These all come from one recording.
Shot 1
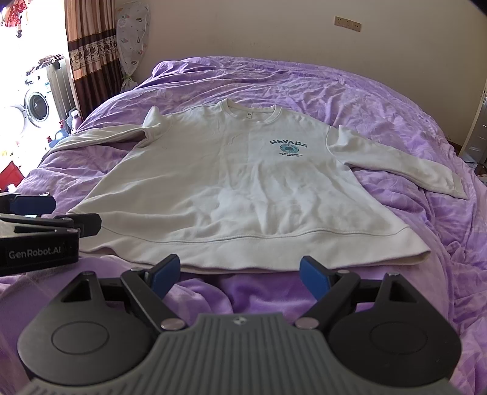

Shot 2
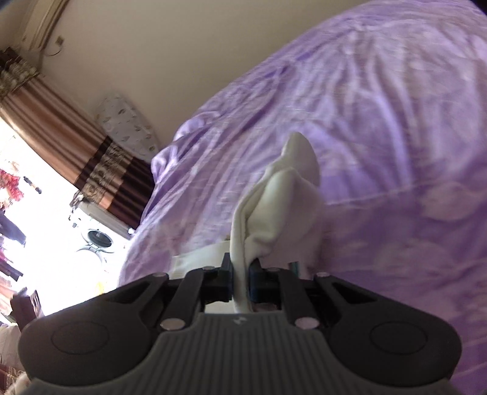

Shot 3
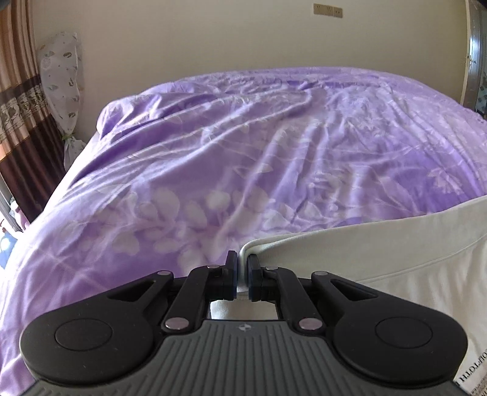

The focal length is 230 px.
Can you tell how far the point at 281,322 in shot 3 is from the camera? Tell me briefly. Estimated at 0.06 m.
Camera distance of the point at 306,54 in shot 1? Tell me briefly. Its depth is about 1.64 m.
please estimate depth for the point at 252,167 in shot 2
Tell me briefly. The point at 252,167 in shot 2 sits about 0.49 m away.
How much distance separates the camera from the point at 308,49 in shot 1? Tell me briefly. 1.60 m or so.
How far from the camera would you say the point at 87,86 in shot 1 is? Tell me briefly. Looks like 1.28 m.
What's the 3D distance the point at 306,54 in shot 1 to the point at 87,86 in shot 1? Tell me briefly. The distance is about 1.85 m.
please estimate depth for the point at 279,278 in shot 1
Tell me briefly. Roughly 0.22 m from the viewpoint.
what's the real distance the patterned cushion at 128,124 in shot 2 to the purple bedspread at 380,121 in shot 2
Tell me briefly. They're about 1.90 m apart.
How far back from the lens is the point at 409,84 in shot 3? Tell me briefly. Around 0.68 m.
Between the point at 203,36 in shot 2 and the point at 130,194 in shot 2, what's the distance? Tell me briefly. Looks like 1.30 m.
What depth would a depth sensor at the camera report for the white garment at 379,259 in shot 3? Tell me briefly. The white garment at 379,259 in shot 3 sits about 0.17 m away.
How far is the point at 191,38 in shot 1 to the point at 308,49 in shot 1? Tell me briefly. roughly 1.06 m
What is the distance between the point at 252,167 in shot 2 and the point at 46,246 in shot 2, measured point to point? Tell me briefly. About 2.57 m apart.
